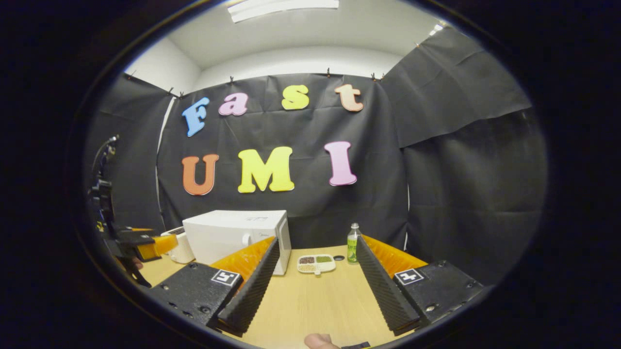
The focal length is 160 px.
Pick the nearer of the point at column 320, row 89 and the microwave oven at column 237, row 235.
the microwave oven at column 237, row 235
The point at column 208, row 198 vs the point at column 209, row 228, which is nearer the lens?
the point at column 209, row 228
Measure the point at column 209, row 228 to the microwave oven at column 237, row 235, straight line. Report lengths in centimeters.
13.2 centimeters
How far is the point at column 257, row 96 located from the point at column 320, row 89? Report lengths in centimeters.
47.1 centimeters
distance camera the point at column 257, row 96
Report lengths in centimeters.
94.0 centimeters
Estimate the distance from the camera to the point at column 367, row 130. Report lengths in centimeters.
95.8 centimeters
